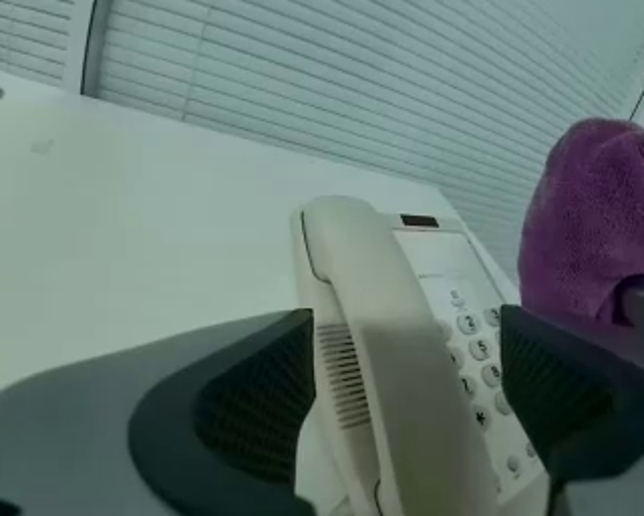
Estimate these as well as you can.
Guess how far the spot at column 409, row 127 is from the lens.
About 0.476 m.
What's the distance to the spot at column 532, row 136 from the camera position?
0.495 m or so.
Check whether the distance from the camera to the spot at column 214, row 63 is below 0.6 m. Return a boolean.
true
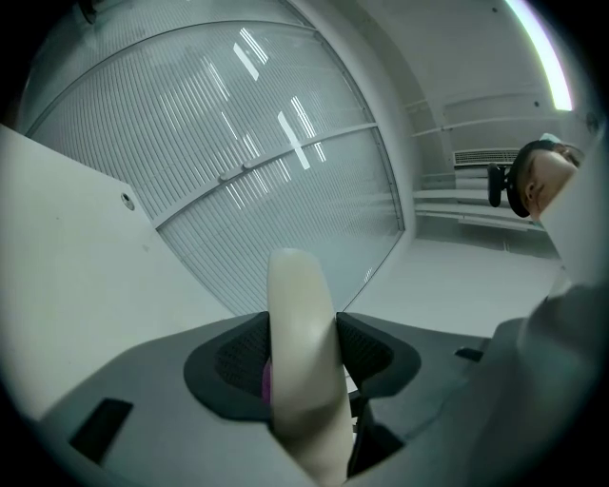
Guess how far the spot at column 430, row 239 is from the lens.
About 1.386 m.
What's the distance to the spot at column 397, row 256 from the camera position?
1.331 m or so.
Check whether the distance from the camera to the spot at column 241, row 224 is below 0.8 m. Return a boolean.
true
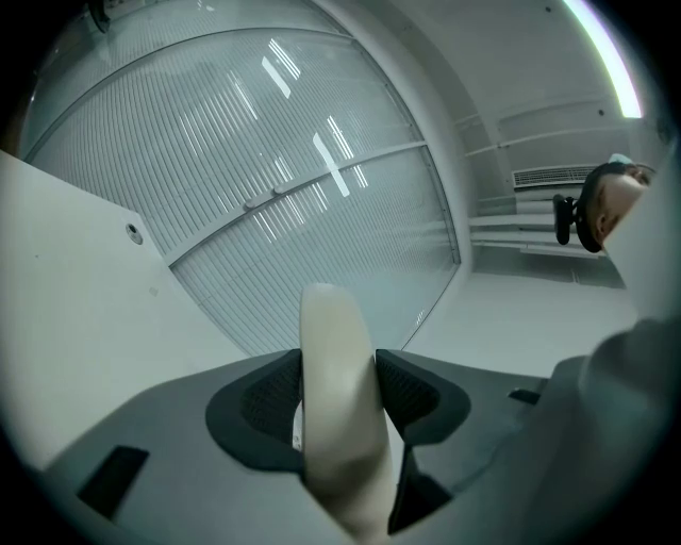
Guess how far the spot at column 258, row 278 is from the lens.
About 0.535 m.
What's the distance to the spot at column 241, row 246 from the camera position?
0.496 m or so.
Check whether the distance from the camera to the spot at column 245, row 345 is below 1 m. Return a boolean.
true
